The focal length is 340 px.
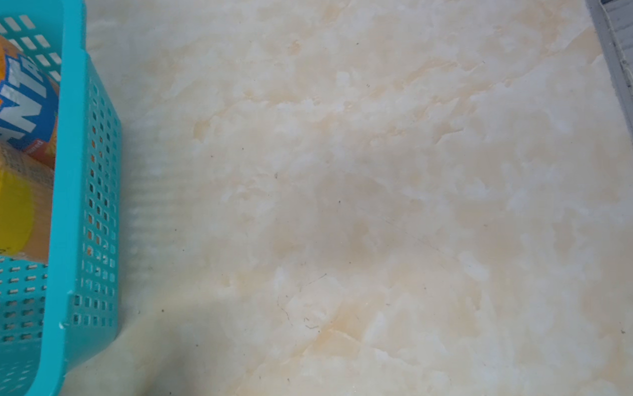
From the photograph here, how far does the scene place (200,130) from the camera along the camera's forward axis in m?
0.301

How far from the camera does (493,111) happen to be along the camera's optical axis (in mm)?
297

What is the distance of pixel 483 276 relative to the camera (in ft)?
0.844

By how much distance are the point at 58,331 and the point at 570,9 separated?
0.443 meters

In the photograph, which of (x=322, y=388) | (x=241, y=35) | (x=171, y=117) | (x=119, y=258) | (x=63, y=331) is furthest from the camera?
(x=241, y=35)

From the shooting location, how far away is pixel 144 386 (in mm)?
241

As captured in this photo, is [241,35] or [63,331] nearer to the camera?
[63,331]

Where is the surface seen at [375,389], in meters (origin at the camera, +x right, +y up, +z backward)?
(0.042, -0.131, -0.236)

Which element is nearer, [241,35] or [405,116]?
[405,116]

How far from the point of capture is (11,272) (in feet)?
0.875

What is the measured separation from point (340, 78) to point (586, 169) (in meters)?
0.209

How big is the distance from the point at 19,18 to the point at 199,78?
0.422ft

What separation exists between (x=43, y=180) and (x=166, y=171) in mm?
92

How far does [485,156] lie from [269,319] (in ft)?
0.699

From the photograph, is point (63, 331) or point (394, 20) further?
point (394, 20)

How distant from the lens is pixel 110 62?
1.073 ft

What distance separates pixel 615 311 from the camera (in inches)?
9.75

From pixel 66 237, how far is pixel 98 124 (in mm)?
92

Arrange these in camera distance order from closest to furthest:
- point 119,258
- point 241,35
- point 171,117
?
1. point 119,258
2. point 171,117
3. point 241,35

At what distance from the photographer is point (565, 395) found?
0.762 feet

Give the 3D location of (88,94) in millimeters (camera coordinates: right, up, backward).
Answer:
(-135, 56, -197)

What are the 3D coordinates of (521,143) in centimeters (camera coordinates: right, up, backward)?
(16.6, 3.9, -28.7)

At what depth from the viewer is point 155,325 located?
254mm
